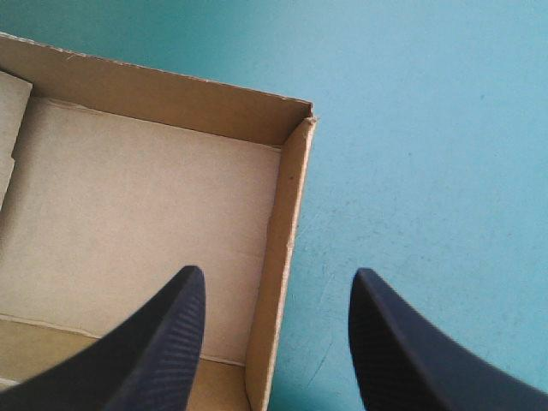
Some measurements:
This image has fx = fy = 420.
The sideways correction needed to align the end effector with the box at 151,171 is 10.4 centimeters to the left.
Seen from the camera, the box at 151,171 lies at a depth of 35.6 centimeters.
